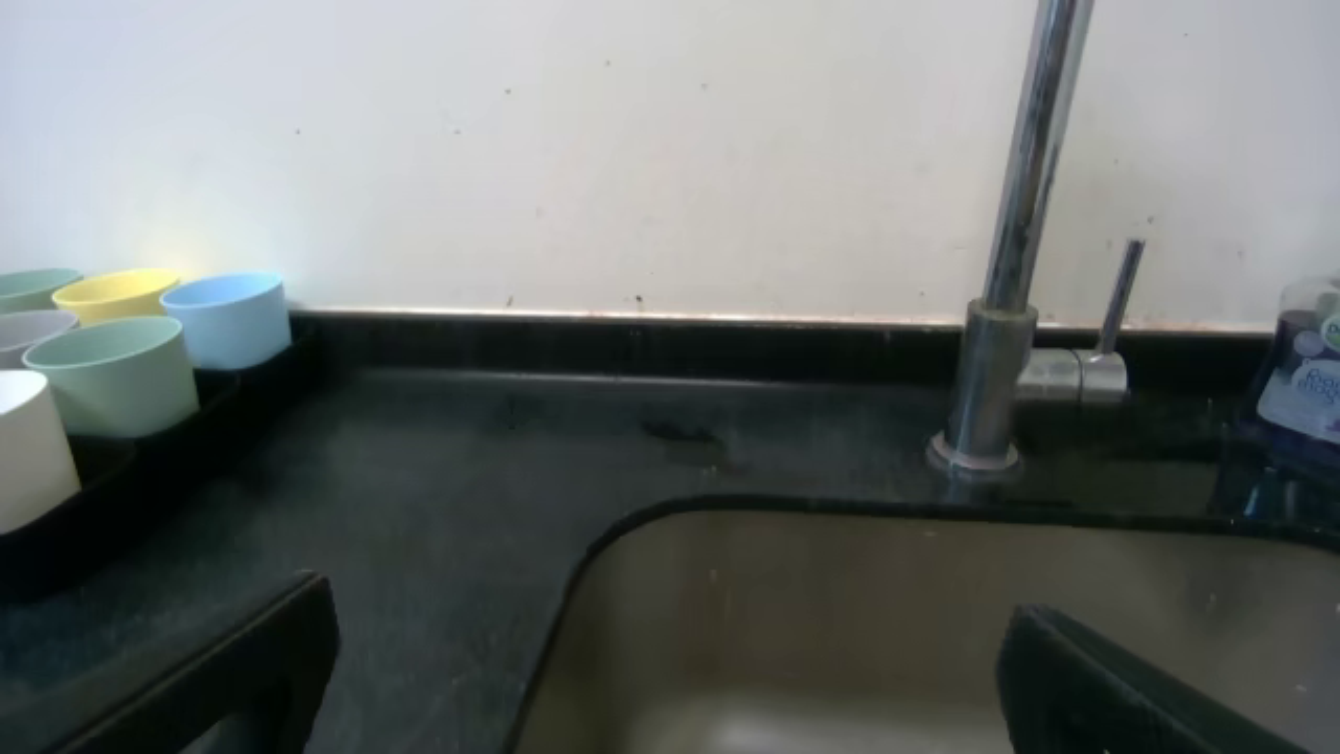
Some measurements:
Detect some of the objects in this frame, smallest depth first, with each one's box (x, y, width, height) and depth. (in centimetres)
kitchen sink: [513, 501, 827, 253]; 31.2 cm
black tray: [0, 329, 320, 274]; 36.8 cm
metal faucet: [928, 0, 215, 473]; 37.9 cm
green cup: [23, 316, 176, 122]; 38.8 cm
blue cup: [159, 272, 132, 99]; 46.6 cm
yellow cup: [52, 268, 128, 59]; 50.2 cm

